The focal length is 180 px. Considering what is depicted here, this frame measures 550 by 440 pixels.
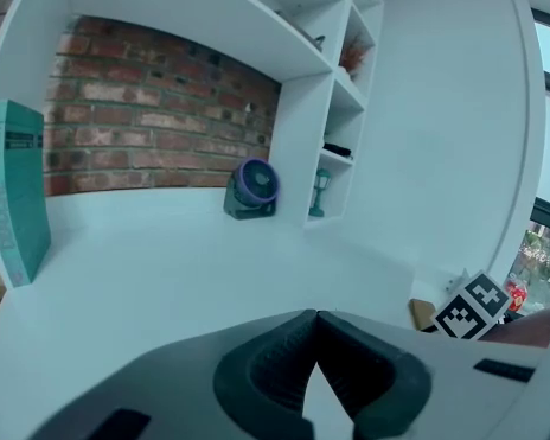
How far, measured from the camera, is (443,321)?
0.14 m

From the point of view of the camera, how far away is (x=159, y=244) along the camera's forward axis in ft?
1.15

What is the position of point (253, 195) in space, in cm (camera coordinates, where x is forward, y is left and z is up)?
(53.5, 6.5, 7.3)

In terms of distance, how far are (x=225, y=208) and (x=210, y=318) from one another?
42.7 centimetres

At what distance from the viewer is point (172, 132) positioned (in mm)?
510

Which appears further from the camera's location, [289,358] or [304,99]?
[304,99]

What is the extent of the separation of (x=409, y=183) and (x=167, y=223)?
33.84 inches

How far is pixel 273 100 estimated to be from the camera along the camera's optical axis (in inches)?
27.45

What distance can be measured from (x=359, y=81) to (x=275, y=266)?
83.0 centimetres

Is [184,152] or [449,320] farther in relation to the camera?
[184,152]

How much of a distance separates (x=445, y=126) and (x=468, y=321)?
0.78 m

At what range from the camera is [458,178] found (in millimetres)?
479

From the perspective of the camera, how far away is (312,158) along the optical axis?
0.53 metres

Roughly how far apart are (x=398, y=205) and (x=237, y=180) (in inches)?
25.32

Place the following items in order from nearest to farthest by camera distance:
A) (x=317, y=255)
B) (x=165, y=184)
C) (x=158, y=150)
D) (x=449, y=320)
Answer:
(x=449, y=320), (x=317, y=255), (x=158, y=150), (x=165, y=184)

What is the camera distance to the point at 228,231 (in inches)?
18.39

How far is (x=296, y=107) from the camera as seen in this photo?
1.812 ft

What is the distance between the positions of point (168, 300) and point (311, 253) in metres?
0.30

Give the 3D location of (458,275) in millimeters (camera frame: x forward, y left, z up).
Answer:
(418, -642, -206)

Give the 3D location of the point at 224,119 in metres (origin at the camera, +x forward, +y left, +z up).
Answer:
(0.604, 0.191, 0.357)

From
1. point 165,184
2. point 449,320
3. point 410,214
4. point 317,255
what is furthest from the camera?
point 410,214

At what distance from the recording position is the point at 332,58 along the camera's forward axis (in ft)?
1.38

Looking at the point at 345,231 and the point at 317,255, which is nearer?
the point at 317,255
